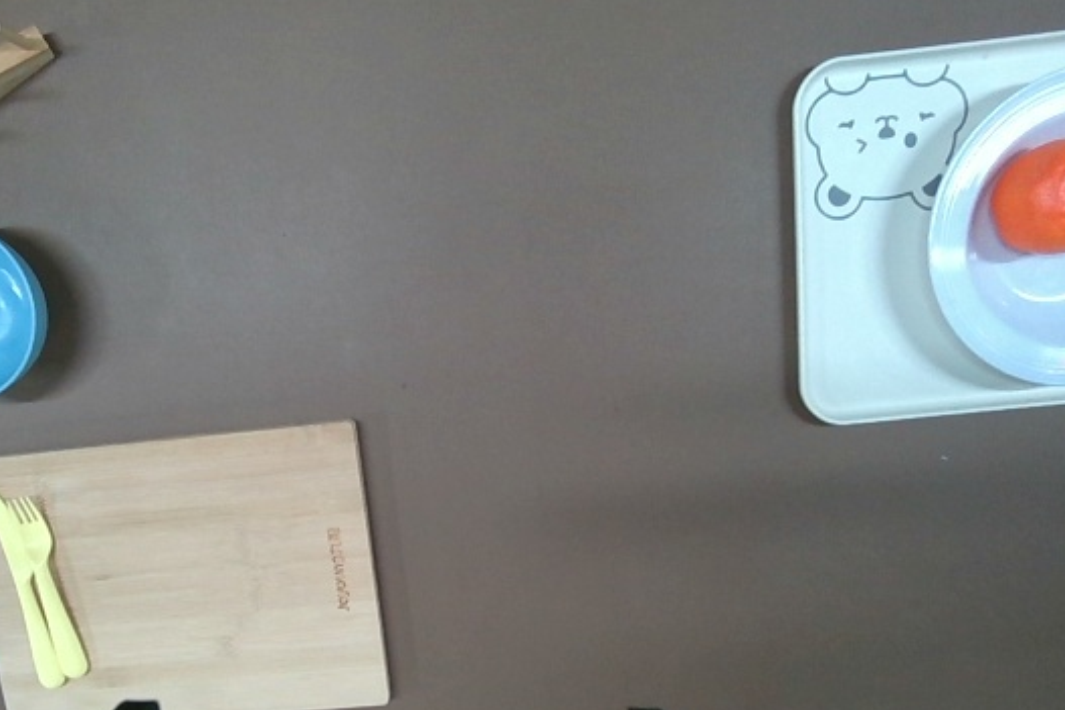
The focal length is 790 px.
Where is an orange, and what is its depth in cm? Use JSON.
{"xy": [1035, 203], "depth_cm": 53.6}
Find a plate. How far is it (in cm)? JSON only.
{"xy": [1013, 304], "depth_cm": 58.8}
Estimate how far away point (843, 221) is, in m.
0.58
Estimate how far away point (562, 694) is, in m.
0.66
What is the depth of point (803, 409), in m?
0.61
